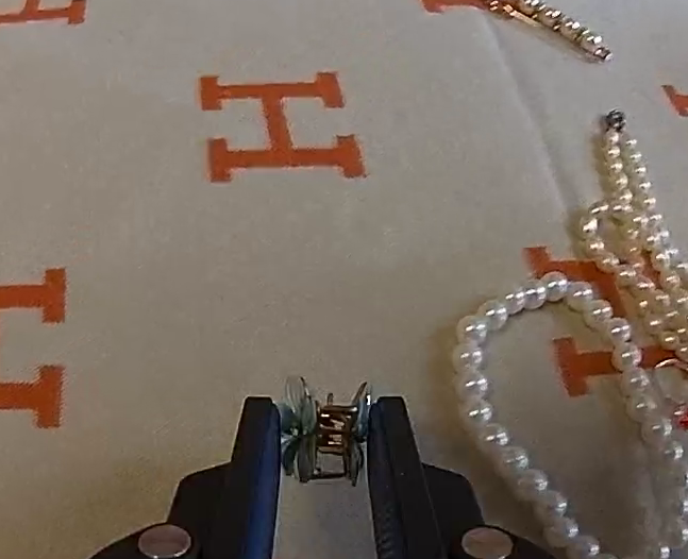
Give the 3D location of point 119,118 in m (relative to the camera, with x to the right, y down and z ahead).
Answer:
(-0.070, -0.050, 0.193)

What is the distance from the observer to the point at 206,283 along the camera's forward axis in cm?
16.9

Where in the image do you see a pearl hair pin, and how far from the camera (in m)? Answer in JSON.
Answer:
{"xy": [551, 23], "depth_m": 0.233}

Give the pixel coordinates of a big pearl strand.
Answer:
(532,483)

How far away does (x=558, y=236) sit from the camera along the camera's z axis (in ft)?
0.61

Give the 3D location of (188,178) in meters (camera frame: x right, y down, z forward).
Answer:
(-0.045, -0.029, 0.185)

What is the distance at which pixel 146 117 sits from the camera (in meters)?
0.19

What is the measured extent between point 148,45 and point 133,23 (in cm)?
1.5

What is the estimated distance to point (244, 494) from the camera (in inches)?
3.56

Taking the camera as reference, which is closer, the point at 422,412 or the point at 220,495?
the point at 220,495

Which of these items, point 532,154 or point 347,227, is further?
point 532,154

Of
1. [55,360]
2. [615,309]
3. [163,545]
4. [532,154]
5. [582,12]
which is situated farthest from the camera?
[582,12]

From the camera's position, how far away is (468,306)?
0.17m

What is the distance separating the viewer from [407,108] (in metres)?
0.20

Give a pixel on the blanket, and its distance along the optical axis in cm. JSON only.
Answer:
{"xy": [104, 172], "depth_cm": 18.2}

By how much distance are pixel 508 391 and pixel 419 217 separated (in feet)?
0.18

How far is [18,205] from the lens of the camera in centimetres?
17.5

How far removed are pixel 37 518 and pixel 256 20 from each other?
0.18m

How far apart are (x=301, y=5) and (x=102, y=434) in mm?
165

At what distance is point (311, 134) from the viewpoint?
196 mm
